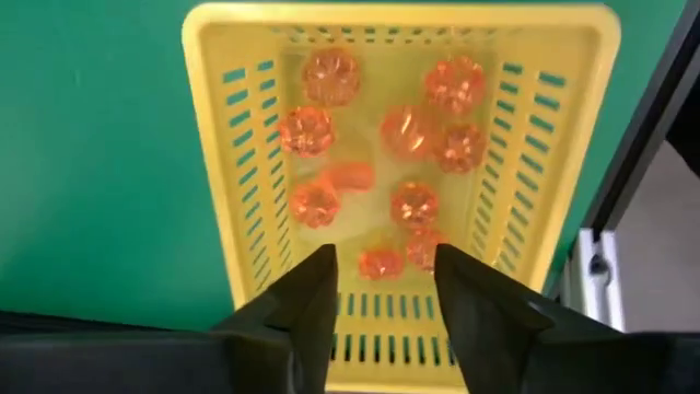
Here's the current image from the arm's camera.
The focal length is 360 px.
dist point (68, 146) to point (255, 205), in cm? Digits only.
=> 8.7
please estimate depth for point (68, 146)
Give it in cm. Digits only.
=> 13.4
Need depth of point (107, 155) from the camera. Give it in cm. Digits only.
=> 13.7
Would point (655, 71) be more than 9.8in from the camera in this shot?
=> Nope.
